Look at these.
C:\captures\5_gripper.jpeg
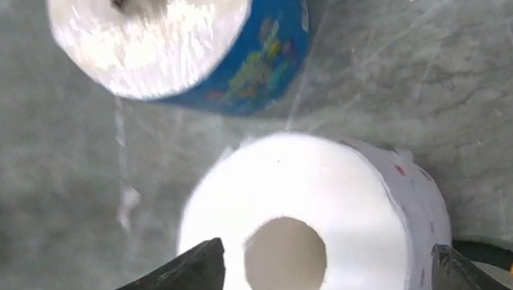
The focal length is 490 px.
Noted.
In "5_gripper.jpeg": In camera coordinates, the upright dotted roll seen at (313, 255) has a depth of 21.0 cm.
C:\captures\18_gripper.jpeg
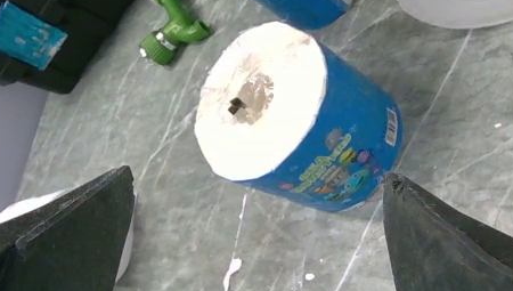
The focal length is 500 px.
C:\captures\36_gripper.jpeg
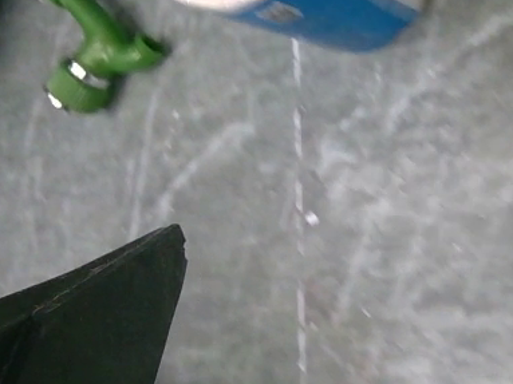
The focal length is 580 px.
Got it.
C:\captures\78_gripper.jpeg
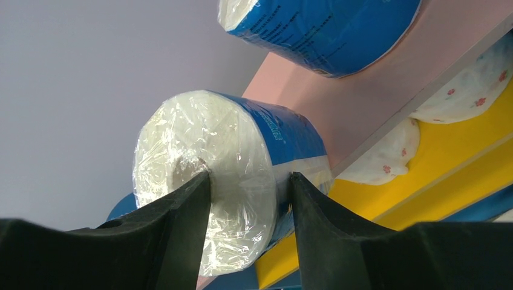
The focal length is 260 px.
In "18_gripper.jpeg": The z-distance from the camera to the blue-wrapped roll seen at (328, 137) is 29.6 cm.
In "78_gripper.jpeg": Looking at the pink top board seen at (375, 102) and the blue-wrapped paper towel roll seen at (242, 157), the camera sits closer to the blue-wrapped paper towel roll.
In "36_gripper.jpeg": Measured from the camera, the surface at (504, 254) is 25.7 cm away.
